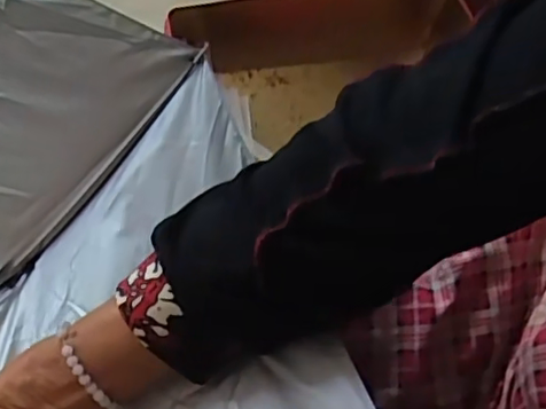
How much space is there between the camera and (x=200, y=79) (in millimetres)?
442

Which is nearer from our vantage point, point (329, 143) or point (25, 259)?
point (329, 143)

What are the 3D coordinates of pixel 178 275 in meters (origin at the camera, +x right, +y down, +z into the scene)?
(-0.049, 0.037, 0.359)

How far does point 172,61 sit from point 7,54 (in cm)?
10.7

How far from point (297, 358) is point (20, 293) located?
0.195 meters

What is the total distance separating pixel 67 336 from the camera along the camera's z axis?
1.232ft

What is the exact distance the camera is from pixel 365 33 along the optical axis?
31.23 inches

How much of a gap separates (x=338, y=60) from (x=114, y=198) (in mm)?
447

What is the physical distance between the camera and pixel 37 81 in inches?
17.61

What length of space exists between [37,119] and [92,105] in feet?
0.125

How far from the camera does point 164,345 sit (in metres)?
0.364

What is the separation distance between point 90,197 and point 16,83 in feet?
0.286

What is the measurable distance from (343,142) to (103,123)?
18.4cm

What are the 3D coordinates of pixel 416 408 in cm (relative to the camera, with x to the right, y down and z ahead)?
(9.0, 12.9, 44.9)

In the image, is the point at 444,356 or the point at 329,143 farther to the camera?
the point at 444,356

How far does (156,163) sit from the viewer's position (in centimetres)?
44.6

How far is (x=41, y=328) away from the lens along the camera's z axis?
43.4 centimetres

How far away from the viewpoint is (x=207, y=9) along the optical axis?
0.708 metres

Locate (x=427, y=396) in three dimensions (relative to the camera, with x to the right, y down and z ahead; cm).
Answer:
(9.6, 12.2, 44.8)

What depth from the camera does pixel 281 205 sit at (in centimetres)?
35.1
